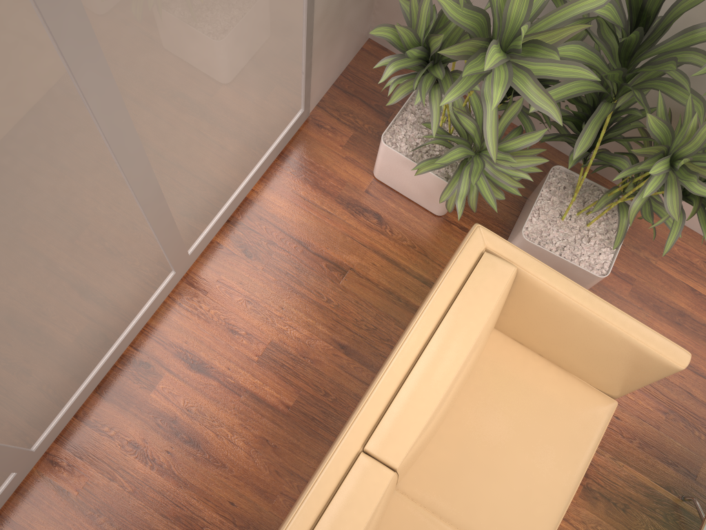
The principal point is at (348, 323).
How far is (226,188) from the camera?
2.67 metres

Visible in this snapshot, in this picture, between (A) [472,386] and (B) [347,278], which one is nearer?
(A) [472,386]

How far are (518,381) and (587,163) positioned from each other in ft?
3.30

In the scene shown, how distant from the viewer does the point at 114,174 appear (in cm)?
184

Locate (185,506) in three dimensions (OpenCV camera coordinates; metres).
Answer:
(-0.68, 0.76, 2.53)

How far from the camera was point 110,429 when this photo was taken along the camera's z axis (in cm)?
259

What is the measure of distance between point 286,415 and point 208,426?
1.11 ft

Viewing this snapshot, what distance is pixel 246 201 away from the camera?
2941 mm

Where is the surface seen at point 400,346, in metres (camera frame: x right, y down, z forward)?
(0.17, 0.07, 1.99)

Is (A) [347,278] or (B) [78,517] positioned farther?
(A) [347,278]

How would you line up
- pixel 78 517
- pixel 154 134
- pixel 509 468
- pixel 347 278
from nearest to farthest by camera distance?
pixel 154 134 → pixel 509 468 → pixel 78 517 → pixel 347 278

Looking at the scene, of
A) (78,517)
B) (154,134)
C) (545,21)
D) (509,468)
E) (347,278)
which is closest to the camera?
(545,21)

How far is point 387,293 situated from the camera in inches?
113

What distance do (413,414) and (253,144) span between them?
1.45 m

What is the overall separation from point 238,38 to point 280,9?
0.26 m

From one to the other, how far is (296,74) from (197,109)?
2.44 ft

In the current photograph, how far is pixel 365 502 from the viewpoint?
70.8 inches

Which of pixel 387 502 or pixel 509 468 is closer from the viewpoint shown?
pixel 387 502

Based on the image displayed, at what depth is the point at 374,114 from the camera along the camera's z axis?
314 cm

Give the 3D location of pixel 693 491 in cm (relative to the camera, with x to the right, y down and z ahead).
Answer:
(156, 75, 274)

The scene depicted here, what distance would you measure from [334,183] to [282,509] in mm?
1553

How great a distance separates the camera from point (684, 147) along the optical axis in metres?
1.71

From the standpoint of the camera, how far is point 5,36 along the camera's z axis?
1.21 m
